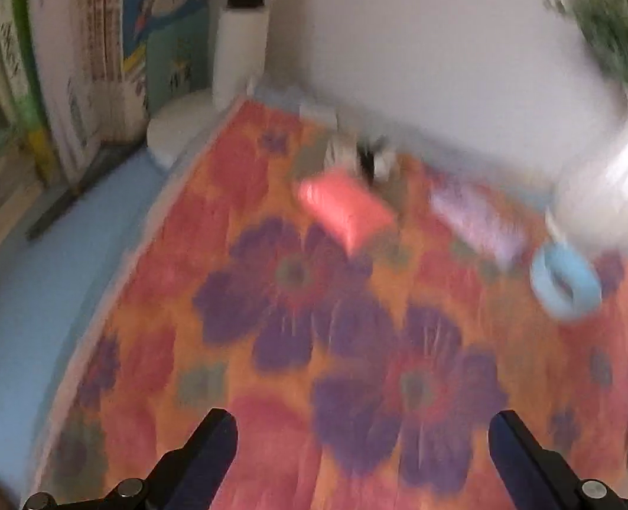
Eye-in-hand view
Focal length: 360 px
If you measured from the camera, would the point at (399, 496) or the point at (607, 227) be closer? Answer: The point at (399, 496)
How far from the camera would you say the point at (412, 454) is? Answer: 15.3 cm
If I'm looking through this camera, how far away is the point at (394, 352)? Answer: 19.0 cm
